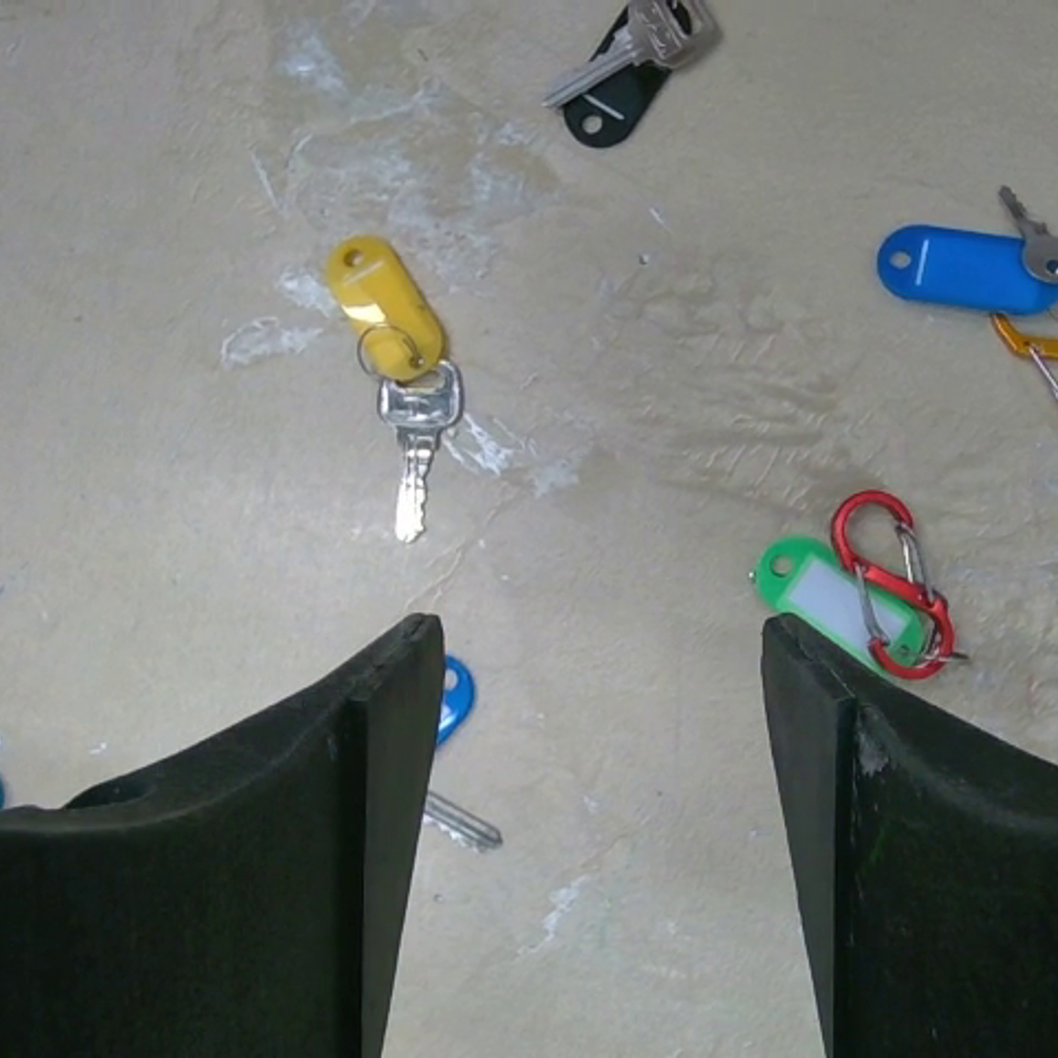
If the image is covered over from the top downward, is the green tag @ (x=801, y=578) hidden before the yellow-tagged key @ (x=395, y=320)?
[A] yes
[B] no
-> B
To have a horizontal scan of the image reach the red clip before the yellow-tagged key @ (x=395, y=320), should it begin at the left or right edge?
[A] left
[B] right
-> B
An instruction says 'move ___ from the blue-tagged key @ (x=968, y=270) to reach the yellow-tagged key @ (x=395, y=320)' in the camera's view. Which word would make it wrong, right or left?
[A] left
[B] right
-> B
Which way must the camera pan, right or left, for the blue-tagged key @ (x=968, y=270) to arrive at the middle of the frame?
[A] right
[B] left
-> A
